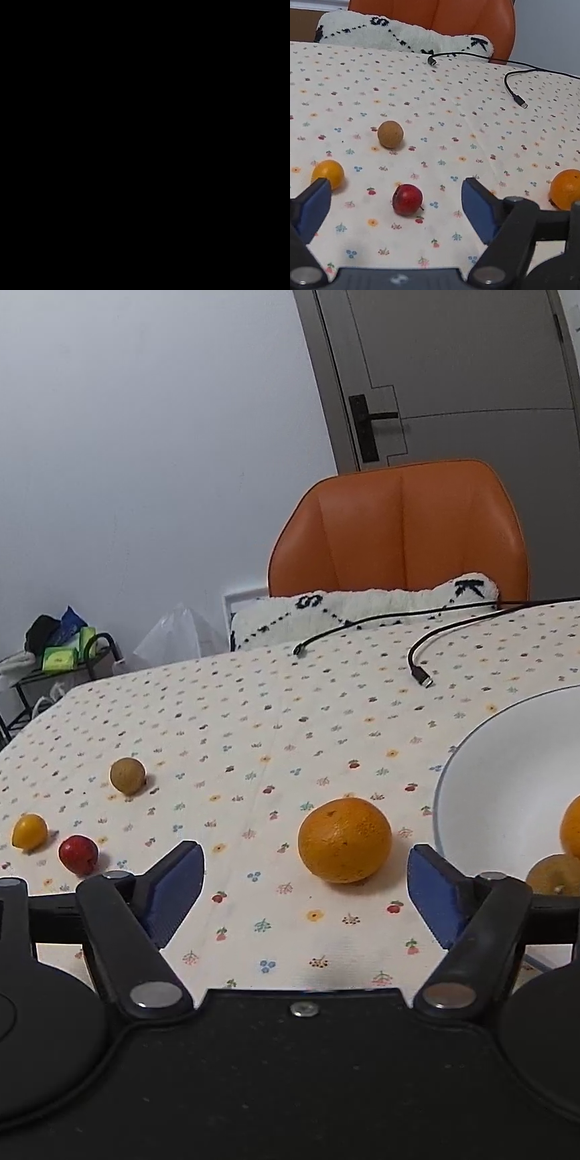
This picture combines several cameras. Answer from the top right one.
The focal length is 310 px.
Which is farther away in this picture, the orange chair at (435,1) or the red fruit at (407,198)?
My answer is the orange chair.

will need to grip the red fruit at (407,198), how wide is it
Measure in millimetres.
Approximately 24 millimetres.

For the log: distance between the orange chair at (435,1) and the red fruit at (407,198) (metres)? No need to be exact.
It comes to 0.78 metres.

